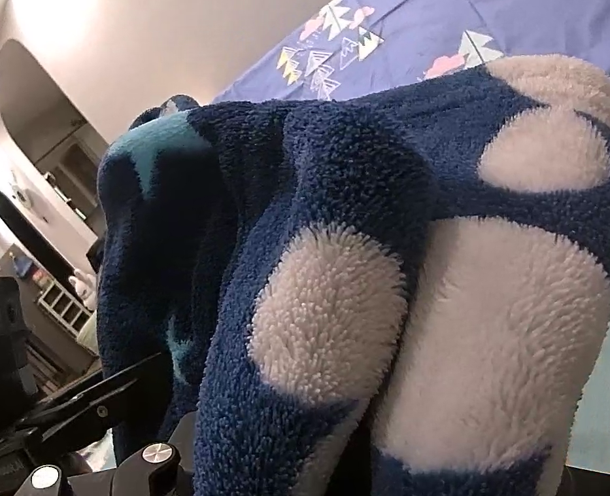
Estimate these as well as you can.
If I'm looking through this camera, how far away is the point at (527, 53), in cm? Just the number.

57.0

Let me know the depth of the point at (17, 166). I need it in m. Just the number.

2.570

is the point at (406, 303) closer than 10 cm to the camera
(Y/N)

Y

